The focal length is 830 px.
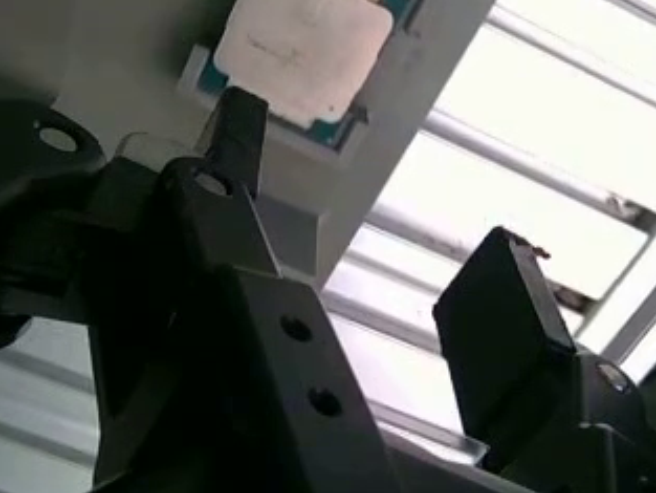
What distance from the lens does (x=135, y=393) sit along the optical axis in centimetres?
10.0

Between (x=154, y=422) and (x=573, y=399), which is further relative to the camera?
(x=573, y=399)

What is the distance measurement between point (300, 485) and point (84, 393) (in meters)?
0.28

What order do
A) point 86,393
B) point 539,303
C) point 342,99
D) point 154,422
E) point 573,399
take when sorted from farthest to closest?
point 86,393
point 342,99
point 539,303
point 573,399
point 154,422

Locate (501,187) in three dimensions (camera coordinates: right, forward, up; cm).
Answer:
(5.9, 28.5, 2.0)

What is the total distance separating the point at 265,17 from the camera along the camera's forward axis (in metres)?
0.23

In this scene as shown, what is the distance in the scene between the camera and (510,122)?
0.27m

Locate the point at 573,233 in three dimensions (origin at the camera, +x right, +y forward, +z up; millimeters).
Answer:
(86, 294, 4)

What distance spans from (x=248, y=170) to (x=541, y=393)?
55 millimetres

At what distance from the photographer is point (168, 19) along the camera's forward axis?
0.817 ft

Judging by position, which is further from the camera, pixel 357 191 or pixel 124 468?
pixel 357 191

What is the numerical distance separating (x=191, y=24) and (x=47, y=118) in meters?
0.15

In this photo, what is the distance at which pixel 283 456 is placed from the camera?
71 millimetres

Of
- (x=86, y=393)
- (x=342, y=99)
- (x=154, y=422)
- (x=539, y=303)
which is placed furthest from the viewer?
(x=86, y=393)

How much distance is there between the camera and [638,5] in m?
0.25

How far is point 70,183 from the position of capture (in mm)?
102

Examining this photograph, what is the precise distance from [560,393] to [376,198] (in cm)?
16.5

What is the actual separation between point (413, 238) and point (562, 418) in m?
0.18

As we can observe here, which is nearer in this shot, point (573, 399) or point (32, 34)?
point (573, 399)

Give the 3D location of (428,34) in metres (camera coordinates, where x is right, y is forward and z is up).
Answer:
(0.030, 0.250, 0.064)

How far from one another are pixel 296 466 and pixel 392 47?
0.20 meters

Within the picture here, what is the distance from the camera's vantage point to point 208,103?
25.1cm

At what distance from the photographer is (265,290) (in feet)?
0.30
